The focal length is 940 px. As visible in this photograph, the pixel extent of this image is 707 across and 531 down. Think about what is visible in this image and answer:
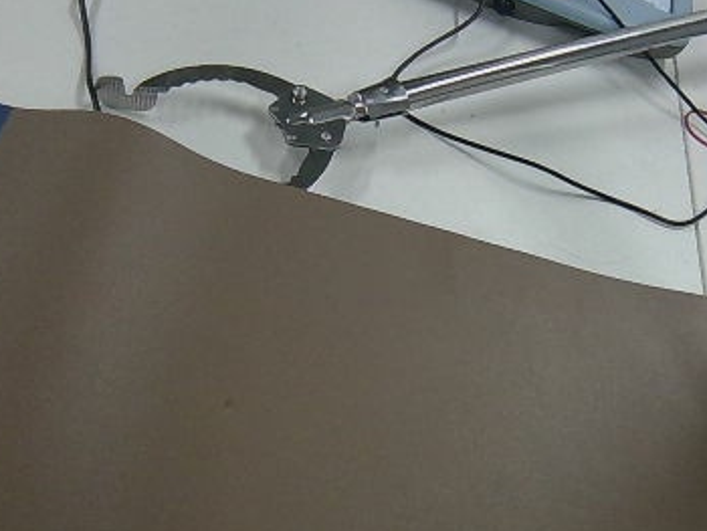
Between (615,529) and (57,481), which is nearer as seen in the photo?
(57,481)

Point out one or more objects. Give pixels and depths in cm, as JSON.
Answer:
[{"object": "metal grabber stick", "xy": [584, 55], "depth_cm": 66.7}]

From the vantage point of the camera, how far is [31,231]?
0.372m

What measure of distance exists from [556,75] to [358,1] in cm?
15.7

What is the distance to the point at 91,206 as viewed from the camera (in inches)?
15.24

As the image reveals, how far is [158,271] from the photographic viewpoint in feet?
1.232

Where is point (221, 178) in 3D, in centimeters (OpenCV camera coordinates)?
(-5.6, -3.7, 41.4)

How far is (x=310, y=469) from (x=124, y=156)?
0.521 feet

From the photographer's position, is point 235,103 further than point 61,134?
Yes

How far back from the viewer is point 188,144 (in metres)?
0.577

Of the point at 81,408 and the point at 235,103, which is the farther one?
the point at 235,103

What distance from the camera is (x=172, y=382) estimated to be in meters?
0.346

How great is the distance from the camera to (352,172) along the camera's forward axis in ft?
1.957

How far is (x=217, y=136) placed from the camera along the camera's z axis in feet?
1.922

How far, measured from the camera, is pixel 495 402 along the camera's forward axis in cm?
37.6

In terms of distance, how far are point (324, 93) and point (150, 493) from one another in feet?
1.092

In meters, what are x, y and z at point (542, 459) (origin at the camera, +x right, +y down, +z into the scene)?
(0.075, 0.077, 0.365)

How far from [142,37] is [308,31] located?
0.114m
